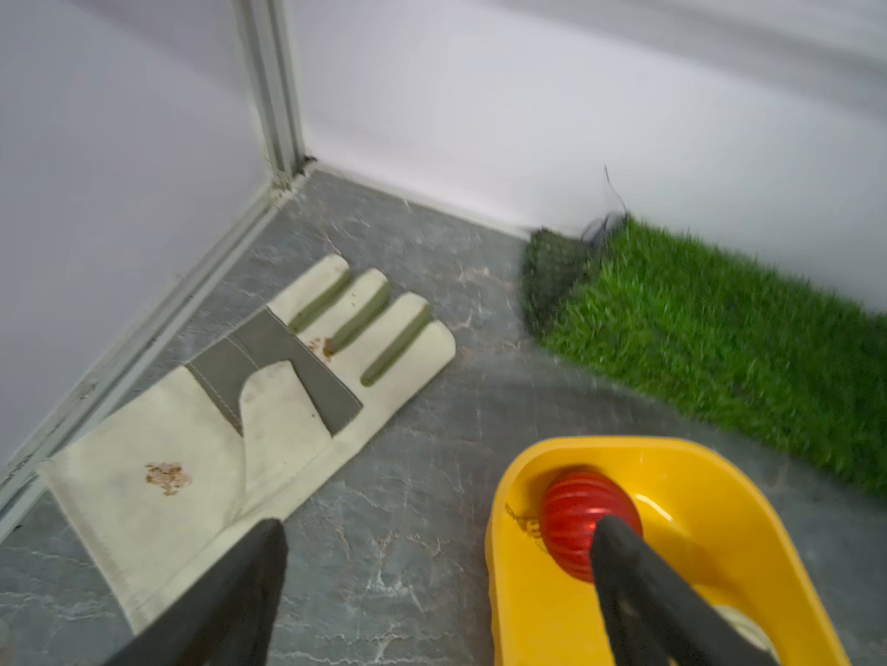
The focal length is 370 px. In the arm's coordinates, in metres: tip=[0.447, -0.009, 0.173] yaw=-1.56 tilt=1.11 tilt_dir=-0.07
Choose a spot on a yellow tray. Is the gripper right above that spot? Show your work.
Yellow tray: at (715, 530)
Going straight down, the gripper lands at: (391, 587)
Error right in the image ~ 0.202 m
Error up in the image ~ 0.027 m
Image right, in the arm's axes = (cos(yaw), sin(yaw)) = (cos(-1.56), sin(-1.56)) = (0.011, -1.000)
Image up, in the arm's axes = (-sin(yaw), cos(yaw)) = (1.000, 0.011)
Move = error right * image right + error up * image up = 0.202 * (0.011, -1.000) + 0.027 * (1.000, 0.011) = (0.029, -0.202) m
Goal = tip + move = (0.447, -0.009) + (0.029, -0.202) = (0.476, -0.211) m
Distance to move = sqrt(0.029**2 + (-0.202)**2) = 0.204 m
Lined up (within 0.02 m)? 0.204 >= 0.02, so no
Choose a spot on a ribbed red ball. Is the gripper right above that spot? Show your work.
Ribbed red ball: at (582, 495)
Going straight down, the gripper lands at: (391, 587)
Error right in the image ~ 0.103 m
Error up in the image ~ 0.039 m
Image right, in the arm's axes = (cos(yaw), sin(yaw)) = (cos(-1.56), sin(-1.56)) = (0.011, -1.000)
Image up, in the arm's axes = (-sin(yaw), cos(yaw)) = (1.000, 0.011)
Move = error right * image right + error up * image up = 0.103 * (0.011, -1.000) + 0.039 * (1.000, 0.011) = (0.040, -0.103) m
Goal = tip + move = (0.447, -0.009) + (0.040, -0.103) = (0.487, -0.112) m
Distance to move = sqrt(0.040**2 + (-0.103)**2) = 0.110 m
Lined up (within 0.02 m)? 0.110 >= 0.02, so no
